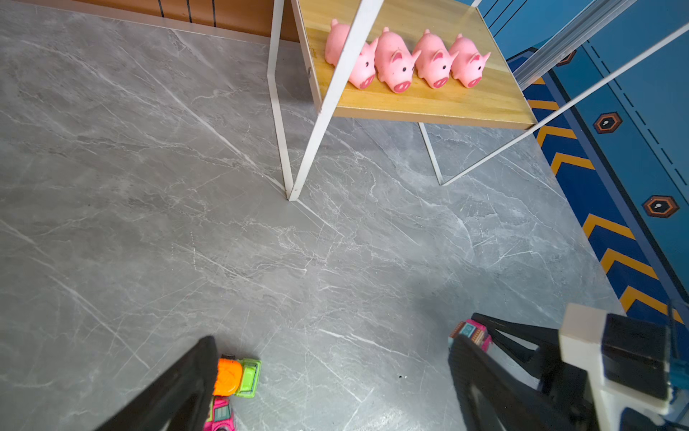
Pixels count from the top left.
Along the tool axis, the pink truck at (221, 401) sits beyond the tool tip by 6.1 cm.
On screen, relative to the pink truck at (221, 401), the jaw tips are higher.
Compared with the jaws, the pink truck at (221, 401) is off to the left.
